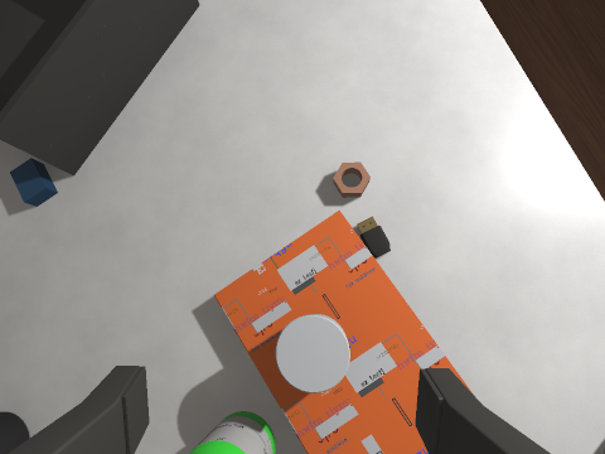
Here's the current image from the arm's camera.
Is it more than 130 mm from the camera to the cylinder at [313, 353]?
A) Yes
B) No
A) Yes
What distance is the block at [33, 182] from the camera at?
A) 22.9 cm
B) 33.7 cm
B) 33.7 cm
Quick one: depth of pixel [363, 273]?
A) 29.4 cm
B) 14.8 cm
A) 29.4 cm
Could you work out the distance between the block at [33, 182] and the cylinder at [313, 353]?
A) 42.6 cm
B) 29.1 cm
B) 29.1 cm
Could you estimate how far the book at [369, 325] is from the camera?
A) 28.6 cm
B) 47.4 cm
A) 28.6 cm
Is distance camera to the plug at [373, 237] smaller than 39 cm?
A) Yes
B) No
A) Yes
